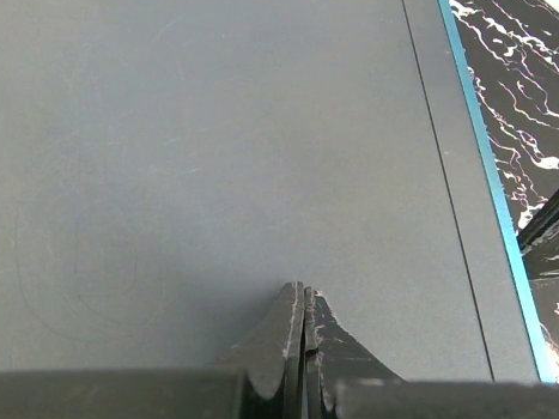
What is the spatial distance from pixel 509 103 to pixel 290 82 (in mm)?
459

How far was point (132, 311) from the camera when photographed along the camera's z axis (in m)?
0.156

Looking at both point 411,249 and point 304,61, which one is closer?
point 411,249

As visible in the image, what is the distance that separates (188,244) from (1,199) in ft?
0.226

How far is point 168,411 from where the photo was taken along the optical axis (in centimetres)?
3.2

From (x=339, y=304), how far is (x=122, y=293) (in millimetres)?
73

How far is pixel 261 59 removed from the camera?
0.193 meters

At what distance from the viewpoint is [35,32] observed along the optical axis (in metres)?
0.198

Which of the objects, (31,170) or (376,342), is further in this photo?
(31,170)

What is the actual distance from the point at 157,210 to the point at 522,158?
48.7 centimetres

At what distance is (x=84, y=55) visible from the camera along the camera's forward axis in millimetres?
194

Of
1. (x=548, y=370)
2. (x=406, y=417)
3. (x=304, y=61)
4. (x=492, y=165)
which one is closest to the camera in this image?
(x=406, y=417)

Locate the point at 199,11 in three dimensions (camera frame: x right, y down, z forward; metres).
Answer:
(-0.033, -0.083, 0.202)

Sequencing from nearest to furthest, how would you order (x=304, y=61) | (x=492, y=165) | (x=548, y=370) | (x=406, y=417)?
1. (x=406, y=417)
2. (x=548, y=370)
3. (x=492, y=165)
4. (x=304, y=61)

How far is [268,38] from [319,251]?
93 millimetres

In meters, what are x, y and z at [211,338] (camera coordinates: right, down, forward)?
(-0.022, 0.042, 0.152)

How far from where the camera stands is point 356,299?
0.155 meters

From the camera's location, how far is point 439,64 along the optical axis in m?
0.189

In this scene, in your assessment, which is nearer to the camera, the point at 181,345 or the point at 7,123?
the point at 181,345

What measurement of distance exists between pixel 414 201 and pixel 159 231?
0.091m

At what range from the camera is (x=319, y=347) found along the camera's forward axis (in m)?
0.091

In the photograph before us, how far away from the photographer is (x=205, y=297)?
157mm

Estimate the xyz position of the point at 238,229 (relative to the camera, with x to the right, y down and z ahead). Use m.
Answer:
(-0.014, 0.007, 0.166)
